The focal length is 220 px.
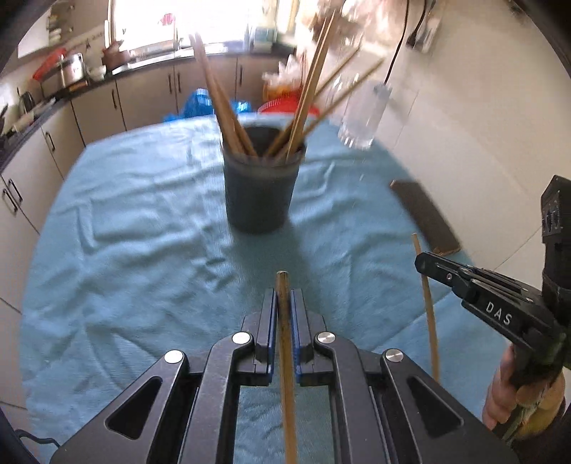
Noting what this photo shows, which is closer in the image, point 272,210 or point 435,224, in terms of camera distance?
point 272,210

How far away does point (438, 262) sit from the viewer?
149mm

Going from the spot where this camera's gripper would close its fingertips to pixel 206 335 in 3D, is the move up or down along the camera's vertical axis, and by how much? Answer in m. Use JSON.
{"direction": "down", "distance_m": 0.054}

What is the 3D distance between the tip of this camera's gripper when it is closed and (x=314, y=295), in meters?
0.094

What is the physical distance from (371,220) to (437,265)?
15.4cm

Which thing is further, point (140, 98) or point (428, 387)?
point (140, 98)

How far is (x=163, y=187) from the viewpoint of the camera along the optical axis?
0.275m

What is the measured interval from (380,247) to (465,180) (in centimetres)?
34.1

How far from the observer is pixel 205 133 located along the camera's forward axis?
1.232 ft

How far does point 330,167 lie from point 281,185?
7.35 inches

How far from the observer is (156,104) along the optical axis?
968mm

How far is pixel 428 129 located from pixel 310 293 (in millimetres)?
525

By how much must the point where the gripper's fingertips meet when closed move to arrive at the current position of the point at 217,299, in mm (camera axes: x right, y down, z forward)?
(-64, 25, 67)

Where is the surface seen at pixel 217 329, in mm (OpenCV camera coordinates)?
(-60, 83, 181)

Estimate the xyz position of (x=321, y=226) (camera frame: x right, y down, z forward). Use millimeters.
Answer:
(47, -14, 273)

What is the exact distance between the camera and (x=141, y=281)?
192 millimetres

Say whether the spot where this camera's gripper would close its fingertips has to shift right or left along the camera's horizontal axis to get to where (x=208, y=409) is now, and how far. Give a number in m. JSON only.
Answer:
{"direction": "left", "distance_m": 0.019}

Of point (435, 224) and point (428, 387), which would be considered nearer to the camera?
point (428, 387)

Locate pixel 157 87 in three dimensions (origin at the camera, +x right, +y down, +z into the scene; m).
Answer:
(-0.730, -0.862, 0.886)

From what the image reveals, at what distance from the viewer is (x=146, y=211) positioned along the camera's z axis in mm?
246

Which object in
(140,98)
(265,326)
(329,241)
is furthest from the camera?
(140,98)

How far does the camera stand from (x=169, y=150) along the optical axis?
0.331 m

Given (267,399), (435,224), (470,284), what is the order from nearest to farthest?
(470,284) < (267,399) < (435,224)

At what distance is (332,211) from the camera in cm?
29.2

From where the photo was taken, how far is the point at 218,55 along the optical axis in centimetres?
87.1

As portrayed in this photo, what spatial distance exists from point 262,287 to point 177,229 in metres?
0.122

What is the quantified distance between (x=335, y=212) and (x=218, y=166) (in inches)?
7.33
